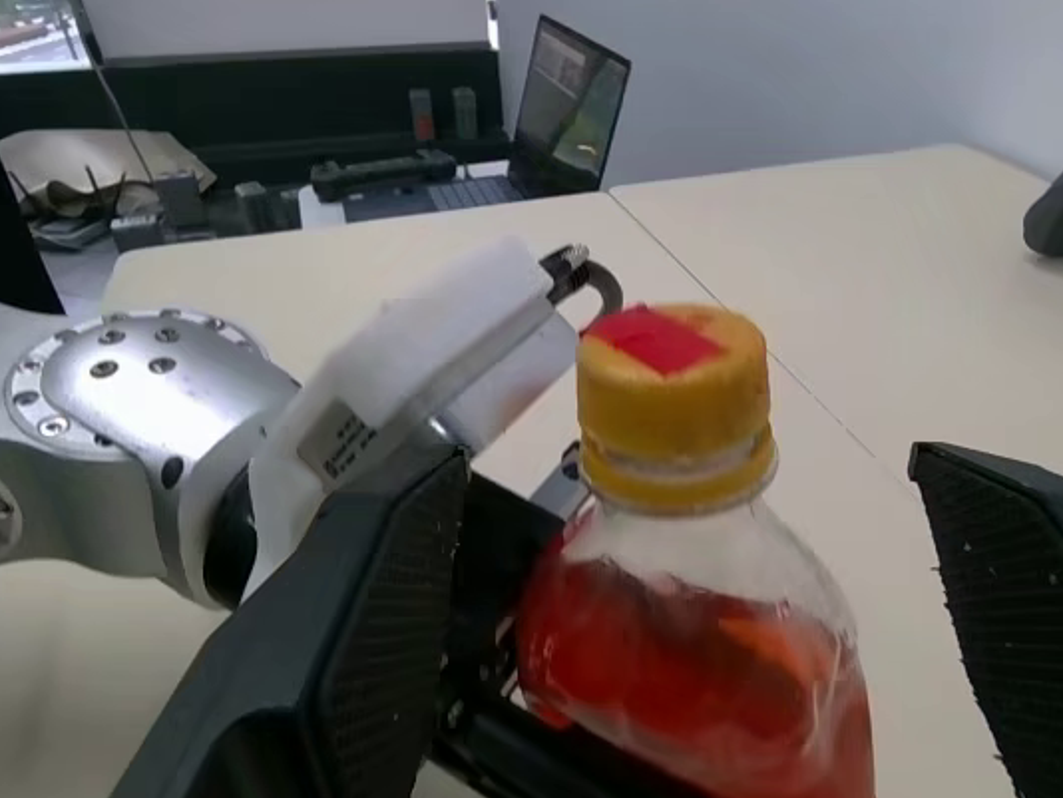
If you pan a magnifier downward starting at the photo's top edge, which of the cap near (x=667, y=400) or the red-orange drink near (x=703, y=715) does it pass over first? The cap.
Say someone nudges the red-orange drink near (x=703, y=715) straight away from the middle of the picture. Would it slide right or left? Right.
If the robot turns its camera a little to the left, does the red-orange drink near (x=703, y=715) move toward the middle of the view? No.
